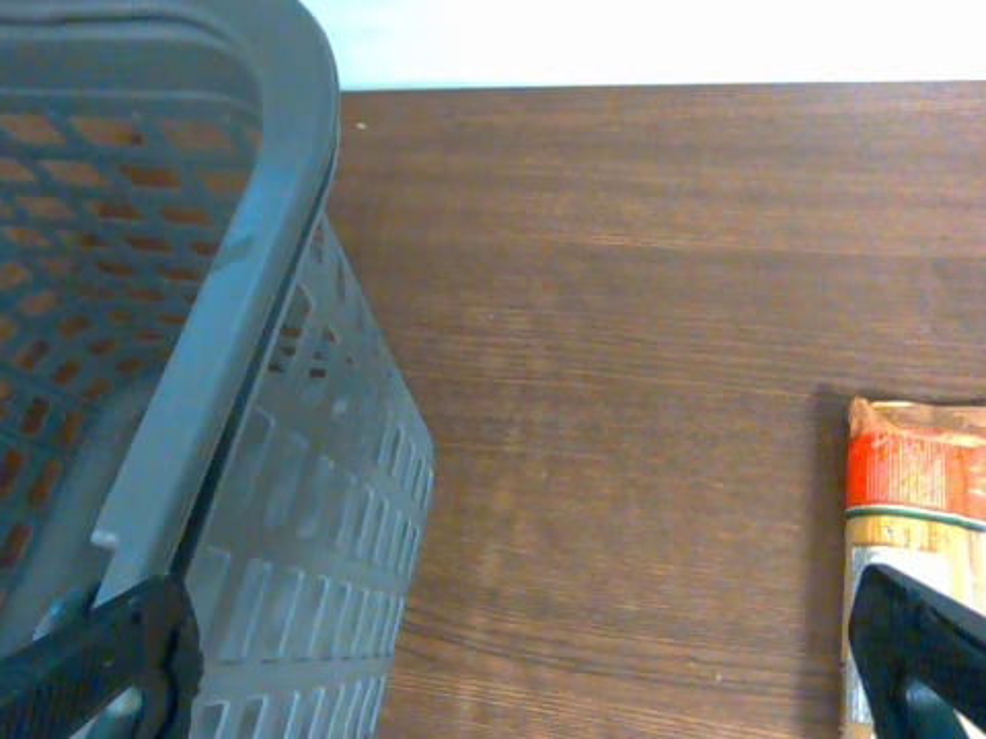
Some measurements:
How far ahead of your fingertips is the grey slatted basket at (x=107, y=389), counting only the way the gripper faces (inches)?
11.9
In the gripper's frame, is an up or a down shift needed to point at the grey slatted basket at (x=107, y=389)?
down
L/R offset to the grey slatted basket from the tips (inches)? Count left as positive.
+10.6
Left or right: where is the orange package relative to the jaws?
right
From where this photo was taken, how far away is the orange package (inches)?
13.2
